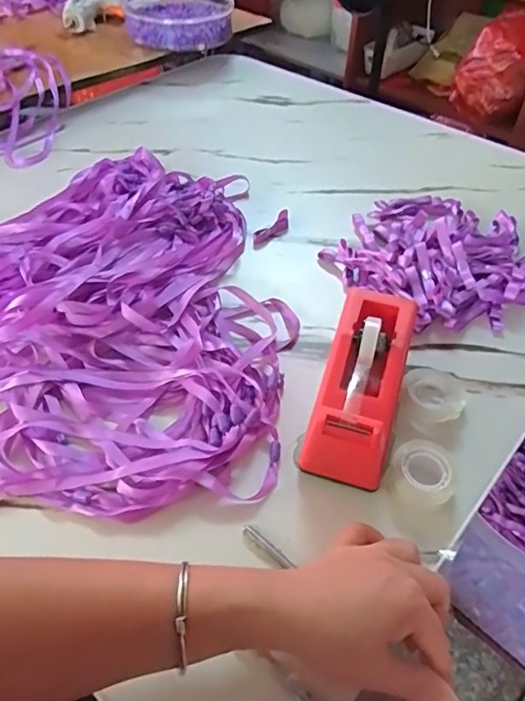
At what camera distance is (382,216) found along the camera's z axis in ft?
2.018

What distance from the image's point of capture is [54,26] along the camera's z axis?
1061 mm

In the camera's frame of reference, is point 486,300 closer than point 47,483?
No

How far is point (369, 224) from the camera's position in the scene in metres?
0.606

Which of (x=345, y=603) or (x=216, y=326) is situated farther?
(x=216, y=326)

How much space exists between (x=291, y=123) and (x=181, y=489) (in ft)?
2.141

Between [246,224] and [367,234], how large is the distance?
14.1cm

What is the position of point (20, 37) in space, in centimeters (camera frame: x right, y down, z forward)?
(-49.6, -64.2, 104.9)

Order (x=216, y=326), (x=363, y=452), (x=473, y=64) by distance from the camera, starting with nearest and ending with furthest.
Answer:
(x=363, y=452), (x=216, y=326), (x=473, y=64)

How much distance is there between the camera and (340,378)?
0.383 m

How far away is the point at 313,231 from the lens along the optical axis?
0.606 m

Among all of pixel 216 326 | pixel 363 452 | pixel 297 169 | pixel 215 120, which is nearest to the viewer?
pixel 363 452

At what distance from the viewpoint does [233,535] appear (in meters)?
0.356

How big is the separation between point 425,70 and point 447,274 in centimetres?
152.4

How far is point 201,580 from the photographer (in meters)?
0.266

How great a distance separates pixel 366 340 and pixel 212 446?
14.1 cm

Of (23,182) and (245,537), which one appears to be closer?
(245,537)

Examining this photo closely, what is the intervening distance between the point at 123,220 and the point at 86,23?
2.155ft

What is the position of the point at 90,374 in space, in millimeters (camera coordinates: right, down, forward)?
(-149, 21, 445)

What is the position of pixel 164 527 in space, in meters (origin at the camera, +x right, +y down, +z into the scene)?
(-0.069, 0.125, 0.361)

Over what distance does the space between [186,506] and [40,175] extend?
0.577 m

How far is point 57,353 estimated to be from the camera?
0.452 metres

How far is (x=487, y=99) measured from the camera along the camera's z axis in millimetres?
1467
